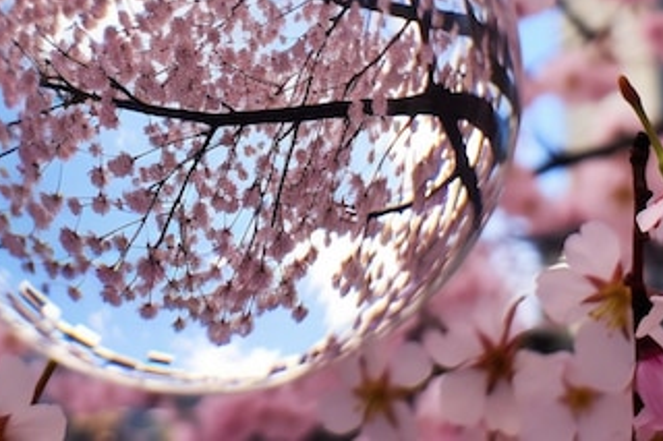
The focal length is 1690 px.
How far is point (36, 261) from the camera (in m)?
0.226
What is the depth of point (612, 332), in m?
0.259
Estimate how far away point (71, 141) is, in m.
0.217
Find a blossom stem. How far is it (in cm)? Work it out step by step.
Location: (639, 253)
Endpoints: (637, 413), (641, 133)
Span in pixels = sqrt((641 - 637)^2 + (413 - 133)^2) = 280 px
Real span: about 4.0 cm
Depth = focal length * real span / span in pixels = 1690 * 4.0 / 280 = 24.1 cm
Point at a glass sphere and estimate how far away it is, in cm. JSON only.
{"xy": [204, 83], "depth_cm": 21.6}
